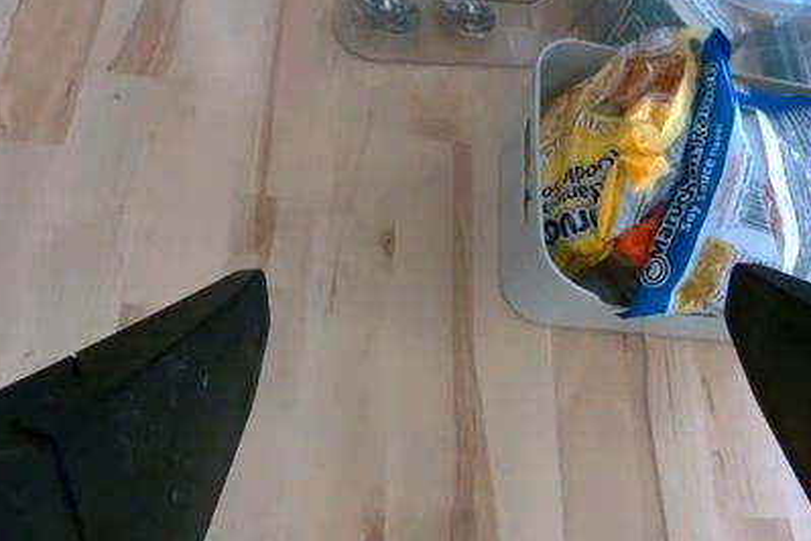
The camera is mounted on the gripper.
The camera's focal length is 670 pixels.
Give me the range from the camera to the small grey bin at pixel (521,269). Round it. Answer: 34 centimetres
Left or right of the gripper: the small grey bin at pixel (521,269)? Answer: right
